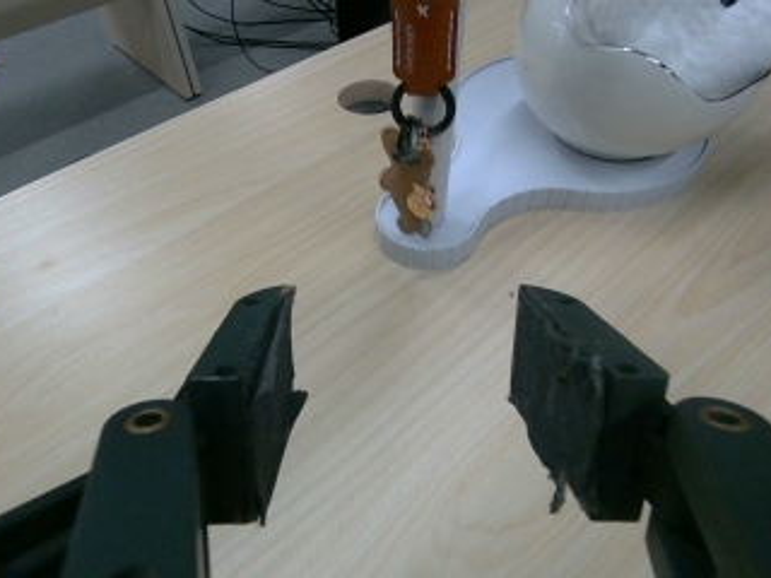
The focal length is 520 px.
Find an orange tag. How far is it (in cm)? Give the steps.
Pixel: (437, 59)
Edges: (393, 48), (454, 48)
Apparent size = 454 − 393 = 61 px
True size ≈ 2.5 cm
Depth = focal length × true size ÷ apparent size = 520 × 2.5 ÷ 61 = 21.3 cm
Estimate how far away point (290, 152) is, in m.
0.36
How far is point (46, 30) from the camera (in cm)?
192.1
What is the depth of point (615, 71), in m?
0.25
